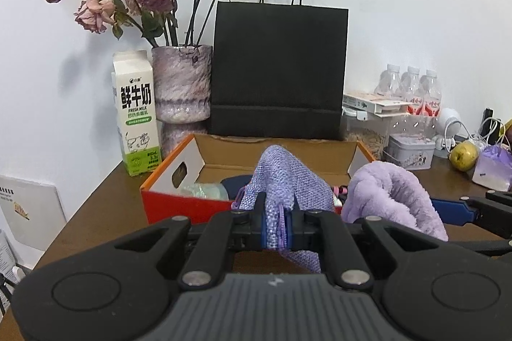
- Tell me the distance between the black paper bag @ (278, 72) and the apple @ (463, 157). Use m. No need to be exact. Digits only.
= 0.46
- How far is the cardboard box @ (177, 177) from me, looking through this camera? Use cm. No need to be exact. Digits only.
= 40
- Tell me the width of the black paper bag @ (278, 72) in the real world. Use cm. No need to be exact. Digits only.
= 25
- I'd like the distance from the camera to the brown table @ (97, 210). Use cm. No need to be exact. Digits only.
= 35
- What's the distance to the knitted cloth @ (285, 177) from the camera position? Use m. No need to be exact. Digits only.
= 0.14
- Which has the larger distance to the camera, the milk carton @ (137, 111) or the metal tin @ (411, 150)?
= metal tin
